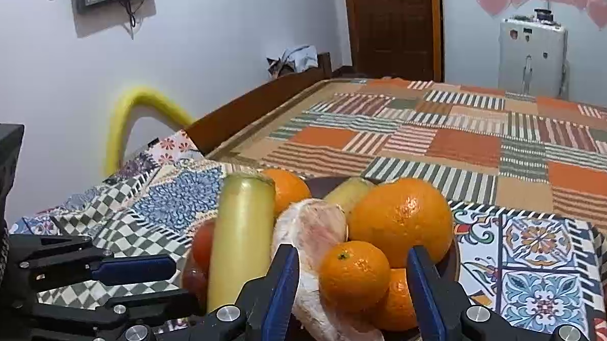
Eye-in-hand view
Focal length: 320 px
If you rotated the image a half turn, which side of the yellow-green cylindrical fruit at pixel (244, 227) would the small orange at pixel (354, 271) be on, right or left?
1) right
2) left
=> 2
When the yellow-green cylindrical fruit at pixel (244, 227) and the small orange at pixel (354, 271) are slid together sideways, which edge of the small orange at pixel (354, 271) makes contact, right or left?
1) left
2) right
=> 1
